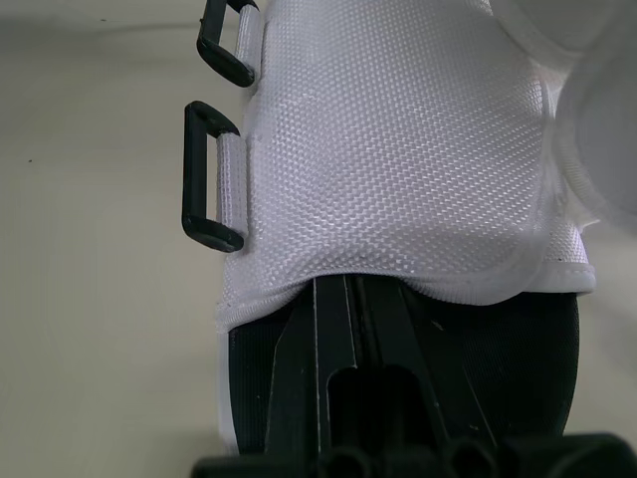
<question>Quick one: depth of pixel x=472, y=219? Tell me briefly.</question>
<answer>It's roughly 85 mm from the lens.</answer>
<question>Quick one: depth of pixel x=331, y=69? Tell me briefly.</question>
<answer>It's roughly 100 mm from the lens.</answer>
<question>Quick one: depth of pixel x=359, y=236? Tell me briefly.</question>
<answer>It's roughly 78 mm from the lens.</answer>
<question>Quick one: depth of pixel x=444, y=185? Tell me briefly.</question>
<answer>It's roughly 87 mm from the lens.</answer>
<question>Quick one: depth of pixel x=337, y=33? Tell me briefly.</question>
<answer>It's roughly 104 mm from the lens.</answer>
<question>Quick one: depth of pixel x=276, y=234? Tell me briefly.</question>
<answer>It's roughly 88 mm from the lens.</answer>
<question>Next, the distance between pixel x=472, y=219 and pixel x=276, y=234. Tell me briefly.</question>
<answer>Straight line: 43 mm.</answer>
